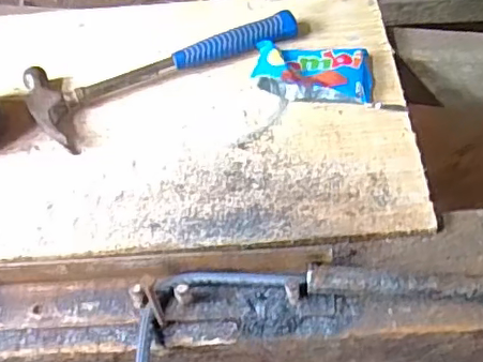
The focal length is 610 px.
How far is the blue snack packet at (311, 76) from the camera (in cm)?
57.5
